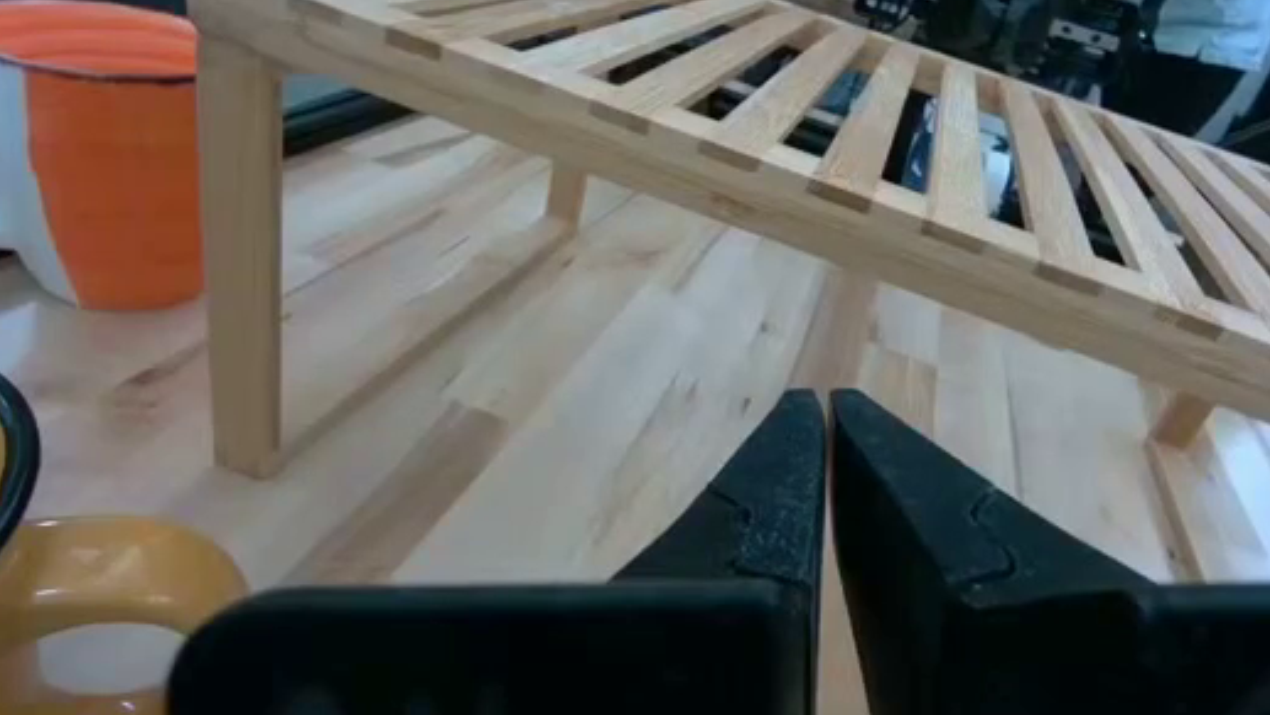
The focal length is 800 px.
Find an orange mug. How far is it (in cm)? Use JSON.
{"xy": [106, 146], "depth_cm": 28.8}
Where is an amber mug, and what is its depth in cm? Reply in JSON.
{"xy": [57, 600], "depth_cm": 16.9}
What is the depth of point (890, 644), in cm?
7.6
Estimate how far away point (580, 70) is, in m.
0.202
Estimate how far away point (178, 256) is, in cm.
32.8
